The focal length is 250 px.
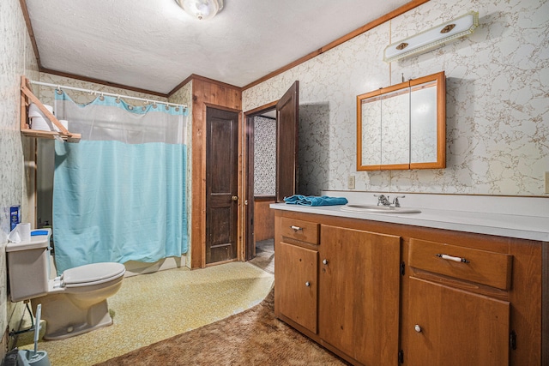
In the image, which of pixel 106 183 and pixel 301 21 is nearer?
pixel 301 21

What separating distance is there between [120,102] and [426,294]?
3.28m

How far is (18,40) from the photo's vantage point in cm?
172

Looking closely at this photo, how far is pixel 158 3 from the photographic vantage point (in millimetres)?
1855

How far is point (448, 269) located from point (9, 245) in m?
2.40

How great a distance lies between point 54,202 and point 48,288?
44.6 inches

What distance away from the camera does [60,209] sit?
2.50 meters

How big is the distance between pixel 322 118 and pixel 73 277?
2.46 metres

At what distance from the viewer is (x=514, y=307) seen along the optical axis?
936 mm

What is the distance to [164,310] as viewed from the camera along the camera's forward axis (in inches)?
86.0

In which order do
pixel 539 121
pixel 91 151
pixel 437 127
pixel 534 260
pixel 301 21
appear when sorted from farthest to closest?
pixel 91 151, pixel 301 21, pixel 437 127, pixel 539 121, pixel 534 260

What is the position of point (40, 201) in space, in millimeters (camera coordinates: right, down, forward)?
(-2438, 188, 2605)

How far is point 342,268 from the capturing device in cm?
151

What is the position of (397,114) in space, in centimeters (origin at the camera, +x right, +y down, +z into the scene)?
(92, -51, 187)

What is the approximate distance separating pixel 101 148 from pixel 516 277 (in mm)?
3390

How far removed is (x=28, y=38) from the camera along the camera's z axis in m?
2.13

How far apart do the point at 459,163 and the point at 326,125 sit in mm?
1147

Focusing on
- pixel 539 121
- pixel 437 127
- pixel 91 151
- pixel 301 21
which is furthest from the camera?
pixel 91 151

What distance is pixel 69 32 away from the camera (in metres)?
2.21

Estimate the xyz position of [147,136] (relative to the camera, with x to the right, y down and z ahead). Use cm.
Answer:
(-153, -56, 303)

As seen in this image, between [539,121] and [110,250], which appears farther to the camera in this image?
[110,250]

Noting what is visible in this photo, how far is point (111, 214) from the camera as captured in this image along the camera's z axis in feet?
9.09

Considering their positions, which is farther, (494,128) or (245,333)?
(245,333)
